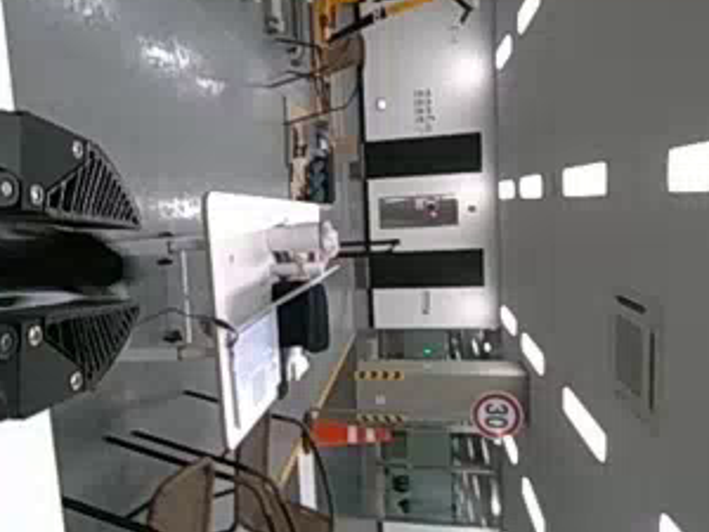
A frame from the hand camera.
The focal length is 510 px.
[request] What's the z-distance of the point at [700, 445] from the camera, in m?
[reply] 3.205 m.
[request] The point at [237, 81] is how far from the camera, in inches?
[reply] 132.6 in.
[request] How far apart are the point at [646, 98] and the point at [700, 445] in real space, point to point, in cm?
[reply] 225.4 cm.
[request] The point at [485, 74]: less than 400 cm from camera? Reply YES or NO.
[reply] NO.
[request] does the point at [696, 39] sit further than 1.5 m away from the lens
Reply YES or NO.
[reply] YES.
